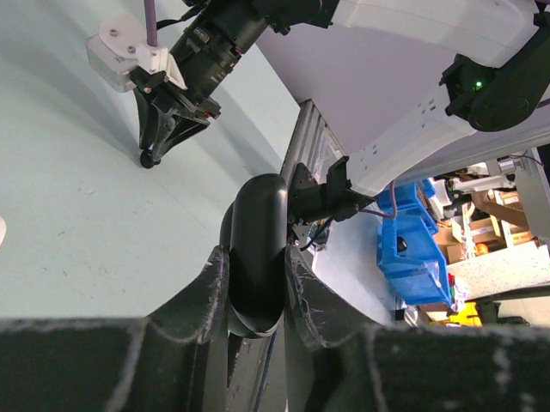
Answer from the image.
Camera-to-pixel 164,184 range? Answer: 0.459 m
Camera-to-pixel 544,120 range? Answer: 0.809 m
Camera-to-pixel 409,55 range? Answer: 0.756 m
